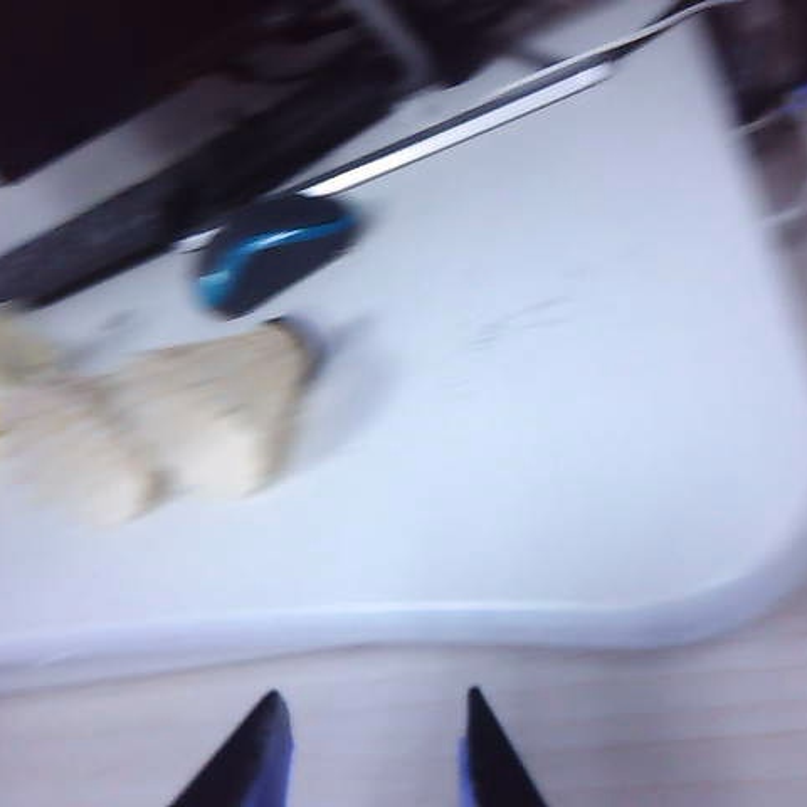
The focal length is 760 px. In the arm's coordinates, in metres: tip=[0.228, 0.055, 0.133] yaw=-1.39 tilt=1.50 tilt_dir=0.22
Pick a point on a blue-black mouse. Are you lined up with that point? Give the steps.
Blue-black mouse: pixel (276, 239)
Spot straight below the gripper: below the picture
Error right in the picture ≈ -0.109 m
Error up in the picture ≈ 0.299 m
Picture right, in the arm's axes = (cos(yaw), sin(yaw)) = (cos(-1.39), sin(-1.39)) = (0.180, -0.984)
Picture up, in the arm's axes = (-sin(yaw), cos(yaw)) = (0.984, 0.180)
Move = error right * picture right + error up * picture up = -0.109 * (0.180, -0.984) + 0.299 * (0.984, 0.180) = (0.275, 0.161) m
Target = tip + move = (0.228, 0.055) + (0.275, 0.161) = (0.503, 0.216) m
Distance to move = sqrt(0.275^2 + 0.161^2) = 0.319 m
Lined up (within 0.02 m)? 0.319 >= 0.02, so no
